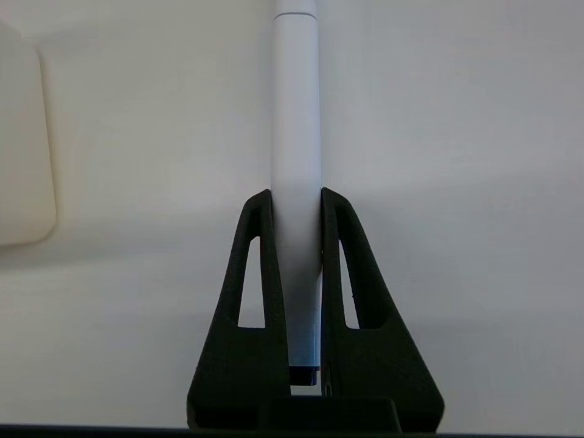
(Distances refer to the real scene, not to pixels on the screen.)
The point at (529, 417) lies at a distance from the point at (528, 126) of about 12 centimeters.
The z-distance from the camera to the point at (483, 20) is 18 centimeters.
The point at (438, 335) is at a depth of 17 centimeters.
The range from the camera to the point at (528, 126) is 17 centimeters.
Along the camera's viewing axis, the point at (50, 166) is 19 centimeters out.
